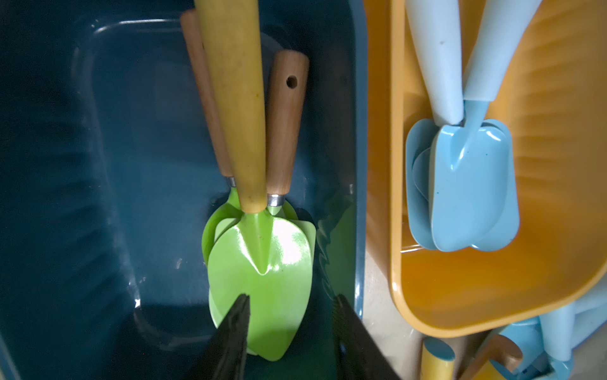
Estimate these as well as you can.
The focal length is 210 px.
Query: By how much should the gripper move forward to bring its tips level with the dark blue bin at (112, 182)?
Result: Approx. 58 millimeters.
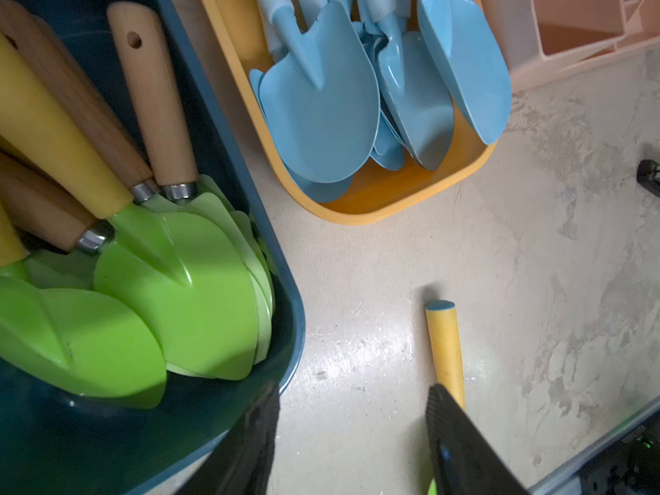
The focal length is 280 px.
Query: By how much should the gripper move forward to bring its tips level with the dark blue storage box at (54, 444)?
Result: Approx. 25 millimeters.
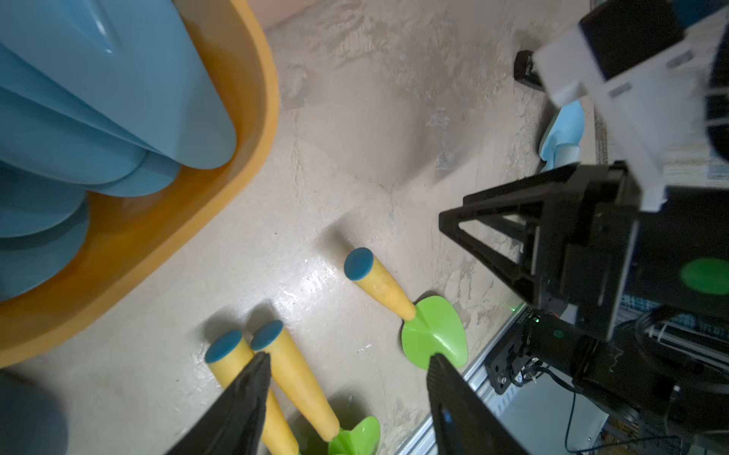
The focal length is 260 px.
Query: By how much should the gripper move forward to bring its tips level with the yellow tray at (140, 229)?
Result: Approx. 55 millimeters.
